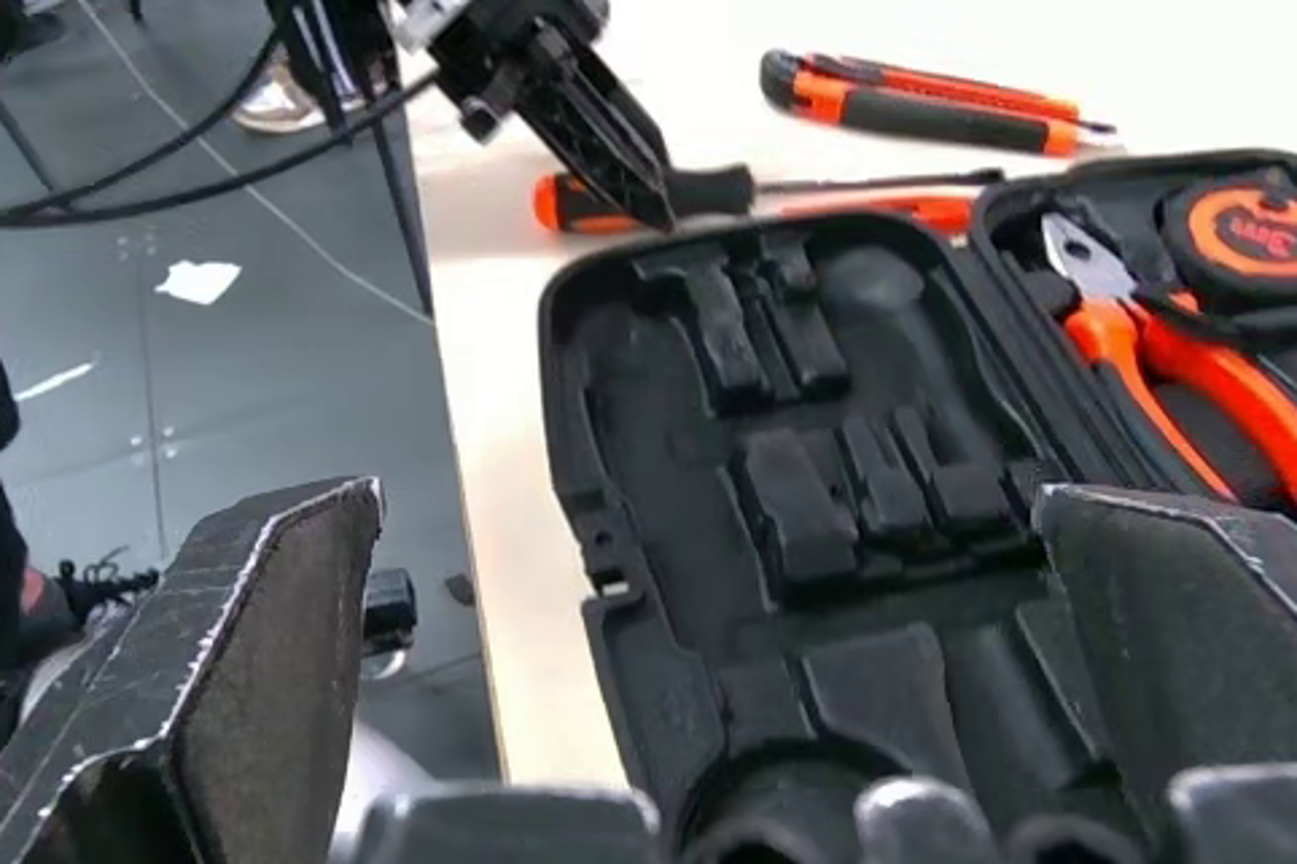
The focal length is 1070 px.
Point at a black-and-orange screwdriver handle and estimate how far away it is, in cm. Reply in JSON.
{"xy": [889, 111], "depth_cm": 43.7}
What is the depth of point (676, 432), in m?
0.330
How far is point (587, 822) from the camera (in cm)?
5.4
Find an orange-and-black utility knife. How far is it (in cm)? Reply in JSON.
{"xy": [1123, 340], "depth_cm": 31.6}
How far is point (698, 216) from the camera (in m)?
0.403
